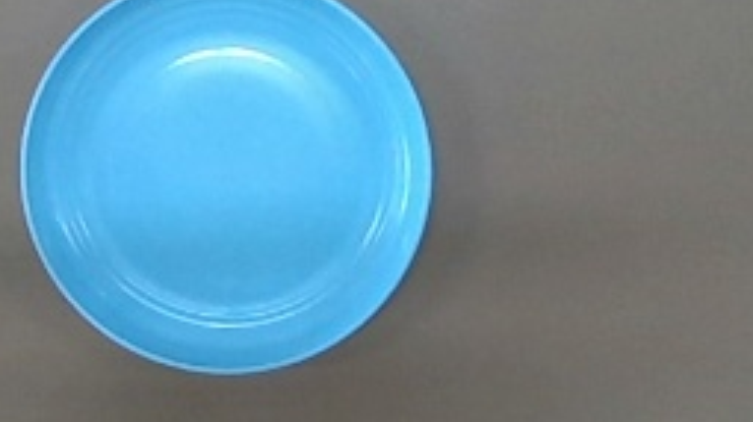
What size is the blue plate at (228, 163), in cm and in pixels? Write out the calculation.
Actual span ≈ 19.7 cm
Opposite edges: (81, 27), (370, 315)
Span in the image = sqrt((370 - 81)^2 + (315 - 27)^2) = 408 px
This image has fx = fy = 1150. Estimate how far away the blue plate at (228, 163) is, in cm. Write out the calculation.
Depth = focal length * actual span / span in the image = 1150 * 19.7 / 408 = 55.5 cm
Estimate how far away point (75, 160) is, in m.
0.564
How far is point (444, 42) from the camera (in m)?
0.563
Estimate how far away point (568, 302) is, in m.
0.579
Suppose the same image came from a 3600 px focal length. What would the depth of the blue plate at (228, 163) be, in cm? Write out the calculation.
Depth = focal length * actual span / span in the image = 3600 * 19.7 / 408 = 173.8 cm
